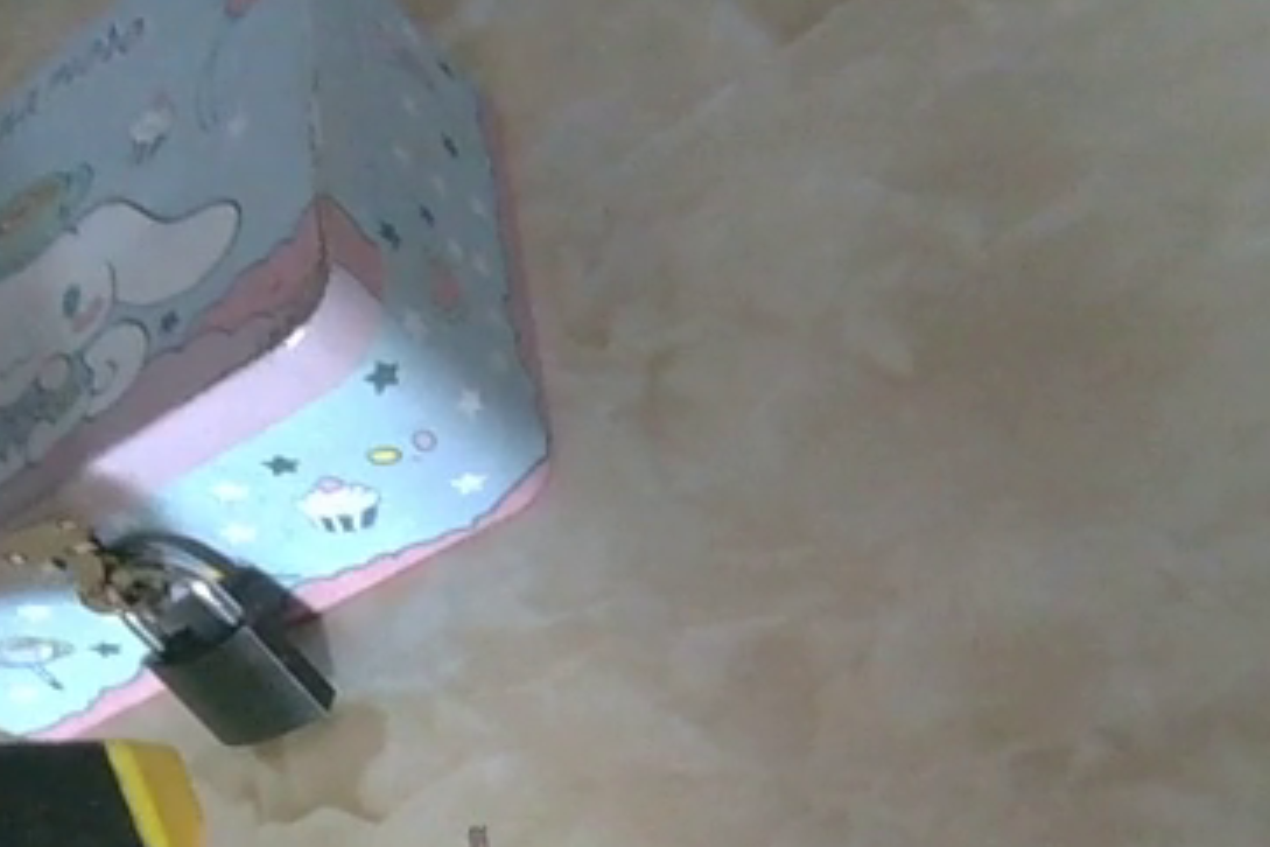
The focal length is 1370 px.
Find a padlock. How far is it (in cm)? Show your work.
Pixel: (229, 659)
Endpoints: (130, 539), (302, 724)
Span in the image = sqrt((302 - 130)^2 + (724 - 539)^2) = 253 px
True span ≈ 5.4 cm
Depth = focal length * true span / span in the image = 1370 * 5.4 / 253 = 29.2 cm
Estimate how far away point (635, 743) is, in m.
0.255
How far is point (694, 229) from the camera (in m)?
0.289
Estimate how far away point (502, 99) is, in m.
0.340
